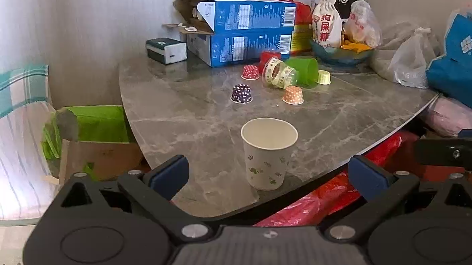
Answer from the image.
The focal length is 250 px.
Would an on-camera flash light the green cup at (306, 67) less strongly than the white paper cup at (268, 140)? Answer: yes
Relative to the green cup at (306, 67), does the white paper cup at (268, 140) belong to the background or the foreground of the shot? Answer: the foreground
